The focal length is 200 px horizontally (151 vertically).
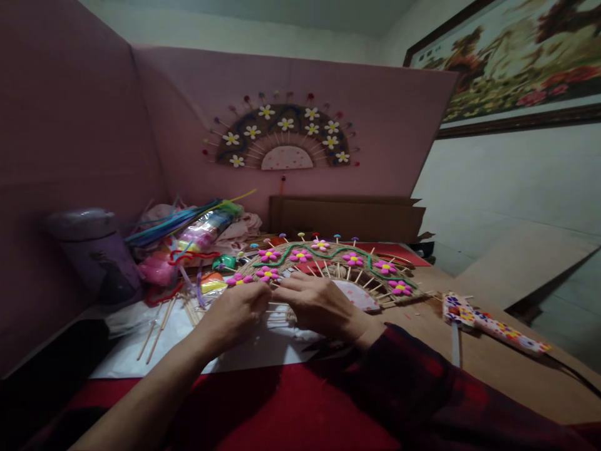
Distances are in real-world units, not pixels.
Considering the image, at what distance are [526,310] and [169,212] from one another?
71.21 inches

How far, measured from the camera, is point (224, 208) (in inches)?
20.50

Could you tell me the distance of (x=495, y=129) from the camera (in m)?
1.218

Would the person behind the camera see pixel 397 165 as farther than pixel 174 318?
Yes

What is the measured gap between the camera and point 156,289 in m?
0.362

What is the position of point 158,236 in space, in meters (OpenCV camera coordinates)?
(-0.285, 0.028, 0.370)

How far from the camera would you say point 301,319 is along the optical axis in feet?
0.800

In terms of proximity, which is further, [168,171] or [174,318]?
[168,171]

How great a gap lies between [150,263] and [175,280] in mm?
66

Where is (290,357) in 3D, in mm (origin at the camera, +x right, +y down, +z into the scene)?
(-14, 240, 264)

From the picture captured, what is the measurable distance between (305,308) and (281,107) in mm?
574

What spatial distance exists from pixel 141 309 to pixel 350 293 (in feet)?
1.190

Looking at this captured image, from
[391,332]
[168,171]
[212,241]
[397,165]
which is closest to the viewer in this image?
[391,332]

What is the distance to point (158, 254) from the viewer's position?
14.40 inches

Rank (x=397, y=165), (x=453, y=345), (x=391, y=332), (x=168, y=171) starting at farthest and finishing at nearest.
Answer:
1. (x=397, y=165)
2. (x=168, y=171)
3. (x=453, y=345)
4. (x=391, y=332)

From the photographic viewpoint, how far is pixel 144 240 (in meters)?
0.342

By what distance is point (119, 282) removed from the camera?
0.970ft

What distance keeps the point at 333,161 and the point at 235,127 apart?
0.284 m

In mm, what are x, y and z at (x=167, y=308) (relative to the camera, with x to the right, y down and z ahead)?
(-234, 195, 325)

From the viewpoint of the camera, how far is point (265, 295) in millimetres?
271

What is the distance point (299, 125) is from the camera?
50.7 centimetres

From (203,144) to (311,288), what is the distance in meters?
0.527

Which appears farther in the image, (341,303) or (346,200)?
(346,200)
